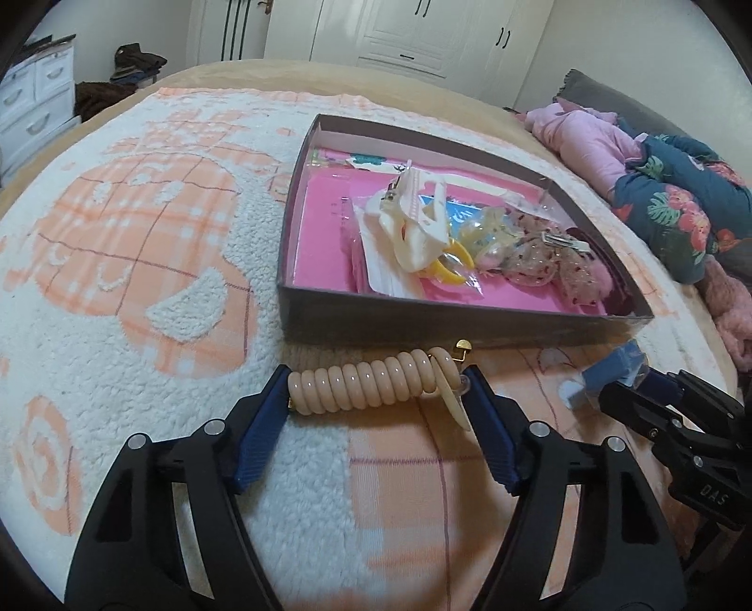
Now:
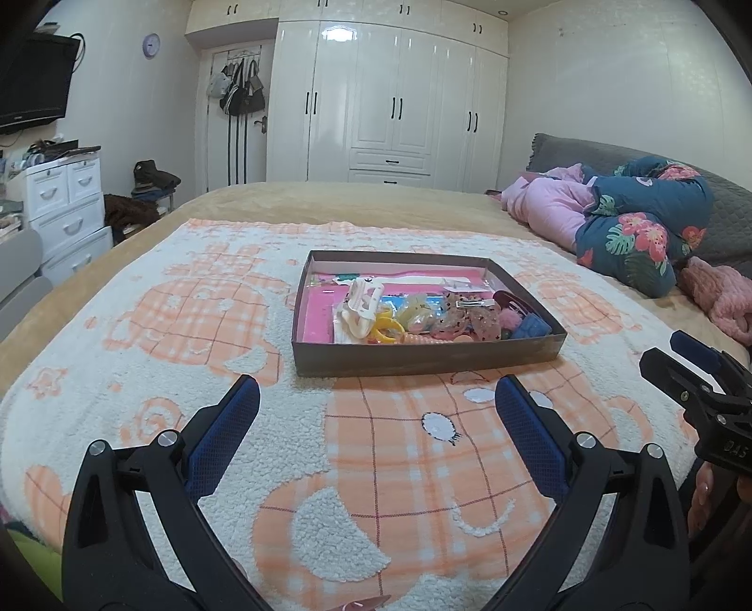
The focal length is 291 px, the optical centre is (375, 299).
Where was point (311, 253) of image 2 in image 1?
[319, 117]
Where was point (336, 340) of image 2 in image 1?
[372, 278]
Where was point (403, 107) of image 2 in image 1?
[429, 6]
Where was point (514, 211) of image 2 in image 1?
[543, 136]
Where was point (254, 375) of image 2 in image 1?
[201, 342]
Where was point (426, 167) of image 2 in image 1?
[444, 69]
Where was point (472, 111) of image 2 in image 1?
[505, 28]
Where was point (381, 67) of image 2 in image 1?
out of view
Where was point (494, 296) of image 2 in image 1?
[571, 234]
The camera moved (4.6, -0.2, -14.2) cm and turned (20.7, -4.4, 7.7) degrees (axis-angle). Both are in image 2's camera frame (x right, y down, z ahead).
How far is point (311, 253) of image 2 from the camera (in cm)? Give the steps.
Same point in image 1: (319, 117)
Lens distortion: too large to triangulate
Estimated depth ≈ 43.1 cm
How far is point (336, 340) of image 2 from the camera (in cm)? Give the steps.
Same point in image 1: (372, 278)
Lens distortion: small
With the camera's turn undone = (372, 278) rotated by (-20.7, 4.4, -7.7) degrees = (399, 384)
Parallax in x = 399 − 336 = 63 px
Pixels from centre = 399 − 375 = 24 px
Depth = (focal length × move right − pixels from centre × move ahead) ÷ parallax = (291 × 4.6 − 24 × (-14.2)) ÷ 63 = (1338.6 − (-340.8)) ÷ 63 = 1679.4 ÷ 63 = 26.7 cm
